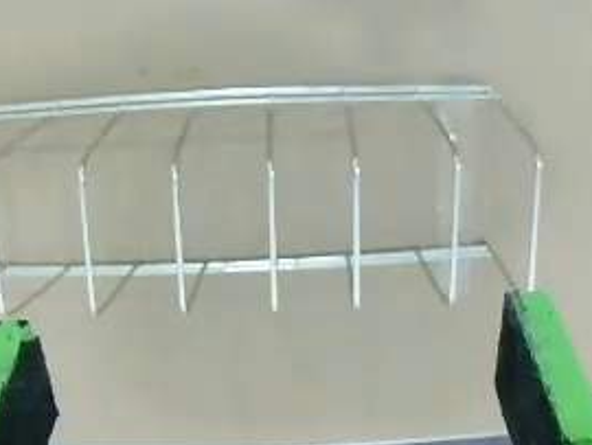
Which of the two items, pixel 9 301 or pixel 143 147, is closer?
pixel 143 147

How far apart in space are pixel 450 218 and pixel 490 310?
0.195 feet

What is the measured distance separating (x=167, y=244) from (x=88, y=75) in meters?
0.098

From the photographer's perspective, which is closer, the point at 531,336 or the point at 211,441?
the point at 531,336

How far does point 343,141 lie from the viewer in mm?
402

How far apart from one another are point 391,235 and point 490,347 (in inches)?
3.52

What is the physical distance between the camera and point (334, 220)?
416 millimetres

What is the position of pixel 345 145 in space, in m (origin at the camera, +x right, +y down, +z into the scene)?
(0.025, -0.039, 0.403)

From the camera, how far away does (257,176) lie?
408 mm

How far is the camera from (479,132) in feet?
1.315

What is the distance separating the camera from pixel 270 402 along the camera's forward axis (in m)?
0.449

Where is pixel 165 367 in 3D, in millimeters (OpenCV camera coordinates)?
(-73, 82, 442)

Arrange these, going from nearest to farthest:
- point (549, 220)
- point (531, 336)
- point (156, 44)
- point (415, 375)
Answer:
point (531, 336)
point (156, 44)
point (549, 220)
point (415, 375)

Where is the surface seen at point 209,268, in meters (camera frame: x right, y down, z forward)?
(-0.046, 0.025, 0.421)

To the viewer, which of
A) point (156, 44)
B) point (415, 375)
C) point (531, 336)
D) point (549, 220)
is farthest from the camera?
point (415, 375)

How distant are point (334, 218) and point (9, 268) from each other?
0.180 meters

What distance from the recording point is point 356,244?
385 mm

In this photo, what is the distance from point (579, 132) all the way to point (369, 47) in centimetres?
12.1

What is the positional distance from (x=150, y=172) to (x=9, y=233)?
3.47 inches

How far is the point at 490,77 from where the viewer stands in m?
0.392

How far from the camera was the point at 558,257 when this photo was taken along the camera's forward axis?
423 millimetres

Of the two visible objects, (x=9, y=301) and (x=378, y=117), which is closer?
(x=378, y=117)

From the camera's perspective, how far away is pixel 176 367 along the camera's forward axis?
442mm
